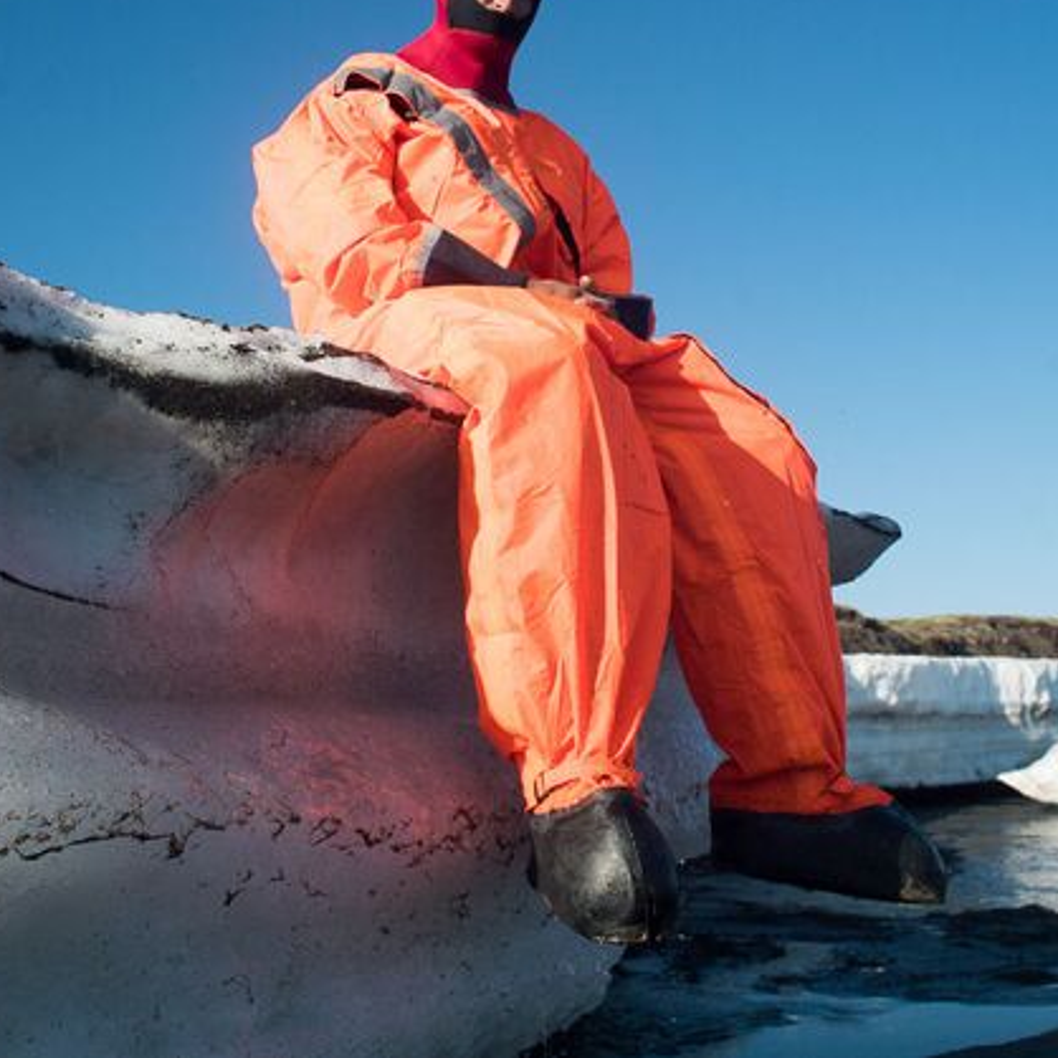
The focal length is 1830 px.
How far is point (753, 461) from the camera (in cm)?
252.9
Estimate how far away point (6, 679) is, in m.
1.94
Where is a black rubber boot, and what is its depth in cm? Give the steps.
Position in the image: (833, 851)
Edges: (715, 836), (942, 866)
Apparent size = √((942 - 715)² + (866 - 836)²) = 229 px
Physical size ≈ 29.8 cm
Depth = focal length · physical size / apparent size = 1830 · 29.8 / 229 = 238.1 cm
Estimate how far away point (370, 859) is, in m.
2.15
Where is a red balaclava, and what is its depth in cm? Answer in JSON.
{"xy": [472, 24], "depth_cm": 310.0}
